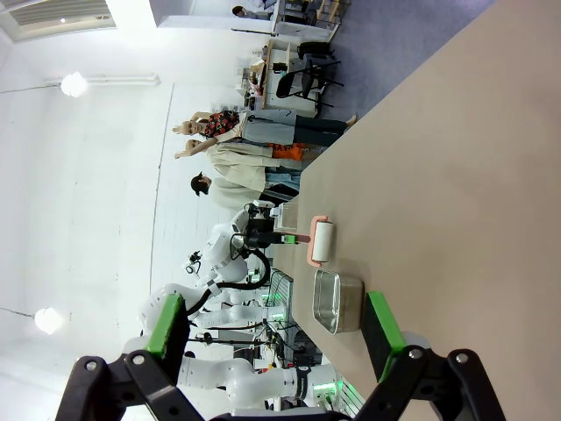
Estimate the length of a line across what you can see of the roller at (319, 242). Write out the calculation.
Real span ≈ 13.6 cm
Edges: (315, 266), (324, 216)
Apparent span = sqrt((324 - 315)^2 + (266 - 216)^2) = 51 px
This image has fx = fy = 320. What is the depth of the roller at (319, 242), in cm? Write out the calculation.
Distance = focal length * real span / apparent span = 320 * 13.6 / 51 = 85.3 cm
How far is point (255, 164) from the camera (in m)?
3.342
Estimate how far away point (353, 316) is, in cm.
60.5
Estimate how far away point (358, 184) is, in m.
0.696
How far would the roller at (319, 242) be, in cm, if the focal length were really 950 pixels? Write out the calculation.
Distance = focal length * real span / apparent span = 950 * 13.6 / 51 = 253.3 cm
